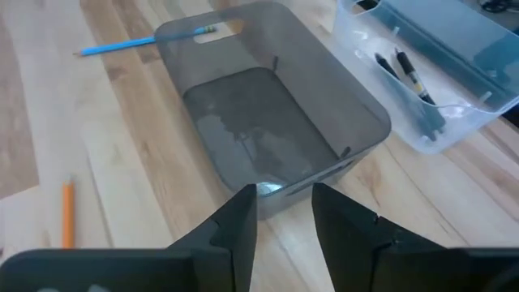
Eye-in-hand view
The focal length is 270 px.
Q1. When the light blue pencil at (138,42) is dragged toward the photo's centre, which side of it leads, left or right?
a) left b) right
A1. b

Q2. To make more packing room between the gripper and the light blue pencil at (138,42), which direction should the light blue pencil at (138,42) be pushed, as seen from the camera, right or left?
a) right b) left
A2. b

